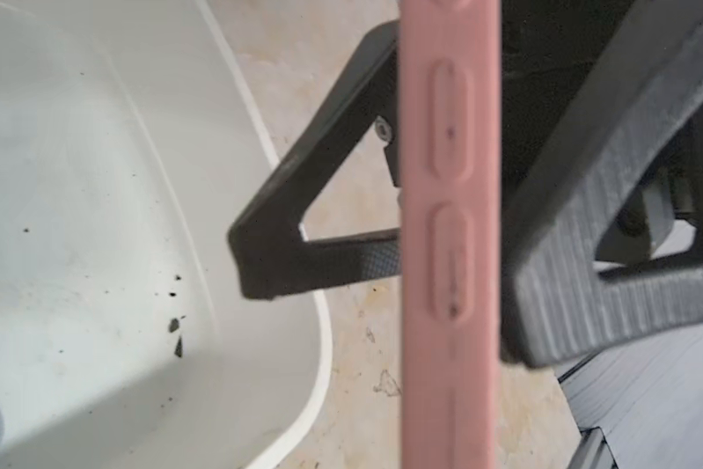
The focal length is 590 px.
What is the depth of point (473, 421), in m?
0.062
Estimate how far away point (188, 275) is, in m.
0.329
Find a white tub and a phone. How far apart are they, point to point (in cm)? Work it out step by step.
White tub: pixel (144, 42), depth ≈ 32.0 cm
Phone: pixel (450, 179), depth ≈ 6.1 cm
Offset across the image ≈ 17.0 cm
Depth offset = 32.0 - 6.1 = 25.9 cm
Total distance = sqrt(offset across the image^2 + depth offset^2) = sqrt(17.0^2 + 25.9^2) = 31.0 cm
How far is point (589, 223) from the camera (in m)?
0.073
